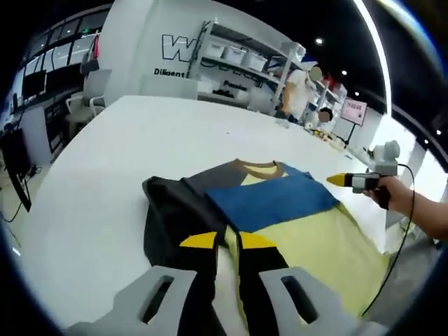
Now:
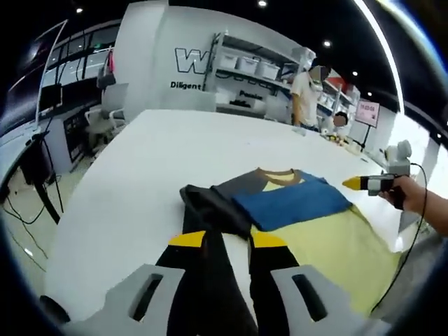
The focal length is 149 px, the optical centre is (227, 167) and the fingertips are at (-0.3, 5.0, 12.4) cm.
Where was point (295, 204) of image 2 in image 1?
[278, 199]
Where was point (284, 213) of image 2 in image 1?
[265, 211]
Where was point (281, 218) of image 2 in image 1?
[261, 216]
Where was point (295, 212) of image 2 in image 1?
[277, 209]
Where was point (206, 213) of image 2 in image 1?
[170, 211]
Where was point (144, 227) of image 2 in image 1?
[106, 227]
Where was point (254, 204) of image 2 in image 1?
[230, 199]
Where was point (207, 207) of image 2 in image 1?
[173, 204]
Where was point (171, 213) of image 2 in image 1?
[135, 211]
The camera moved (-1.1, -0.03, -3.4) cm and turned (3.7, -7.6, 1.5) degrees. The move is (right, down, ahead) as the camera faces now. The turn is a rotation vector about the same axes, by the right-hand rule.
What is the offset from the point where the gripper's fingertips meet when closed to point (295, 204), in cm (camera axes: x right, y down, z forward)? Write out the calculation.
In image 1: (278, 199)
Lens distortion: small
Without the rotation = (278, 199) rotated by (-3.7, 7.6, -1.5) degrees = (303, 210)
Parallax in x = 303 - 295 = 8 px, too small to triangulate
Depth by eye ≈ 26.5 cm
Right of the camera ≈ 13.5 cm
Down from the camera ≈ 7.1 cm
From the fingertips = (right, down, depth) - fingertips = (13.5, 7.1, 26.5) - (-0.3, 5.0, 12.4) = (13.8, 2.1, 14.1) cm
Between the fingers? no
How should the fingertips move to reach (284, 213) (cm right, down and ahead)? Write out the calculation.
In image 1: (265, 211)
Lens distortion: too large to triangulate
Depth by eye ≈ 24.0 cm
Right of the camera ≈ 10.2 cm
Down from the camera ≈ 8.1 cm
From the fingertips = (right, down, depth) - fingertips = (10.2, 8.1, 24.0) - (-0.3, 5.0, 12.4) = (10.5, 3.1, 11.6) cm
Between the fingers? no
